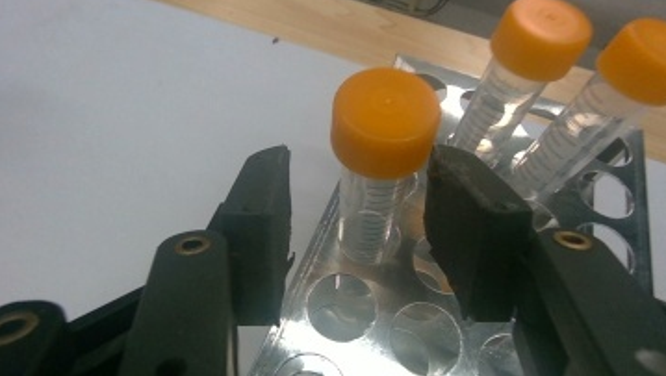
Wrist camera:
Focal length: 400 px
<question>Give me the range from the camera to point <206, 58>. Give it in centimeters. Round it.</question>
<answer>About 27 centimeters</answer>
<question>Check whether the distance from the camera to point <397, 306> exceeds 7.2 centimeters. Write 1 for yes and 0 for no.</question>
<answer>1</answer>
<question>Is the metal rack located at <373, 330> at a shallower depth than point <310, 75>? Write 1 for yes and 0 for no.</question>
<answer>1</answer>
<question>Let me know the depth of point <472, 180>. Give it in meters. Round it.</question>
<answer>About 0.08 meters</answer>
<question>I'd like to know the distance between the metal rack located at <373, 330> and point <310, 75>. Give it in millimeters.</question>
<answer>About 194 millimeters</answer>
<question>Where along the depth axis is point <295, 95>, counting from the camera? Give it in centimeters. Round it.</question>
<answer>About 25 centimeters</answer>
